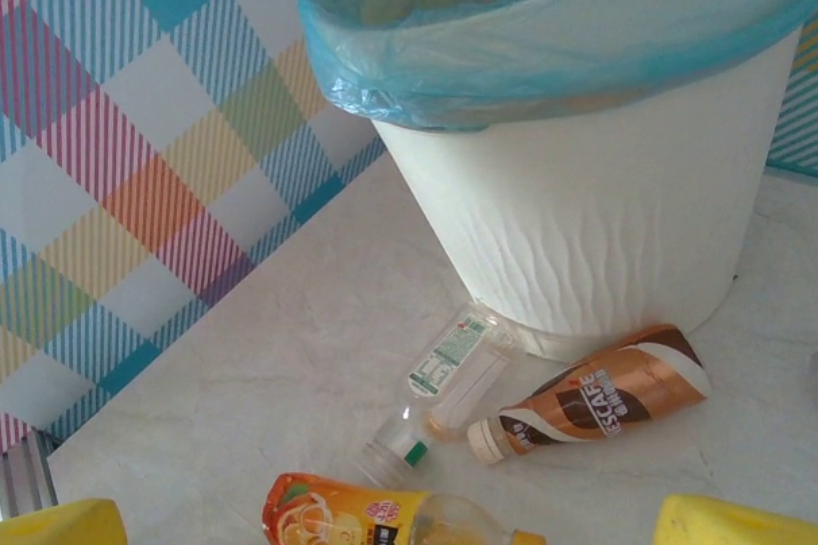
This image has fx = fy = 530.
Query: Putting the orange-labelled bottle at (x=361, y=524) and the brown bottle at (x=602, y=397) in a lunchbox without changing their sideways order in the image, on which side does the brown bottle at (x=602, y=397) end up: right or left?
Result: right
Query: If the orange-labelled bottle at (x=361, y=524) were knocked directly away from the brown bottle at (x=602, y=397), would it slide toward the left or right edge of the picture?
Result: left
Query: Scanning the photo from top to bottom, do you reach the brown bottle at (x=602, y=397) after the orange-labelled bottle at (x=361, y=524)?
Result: no
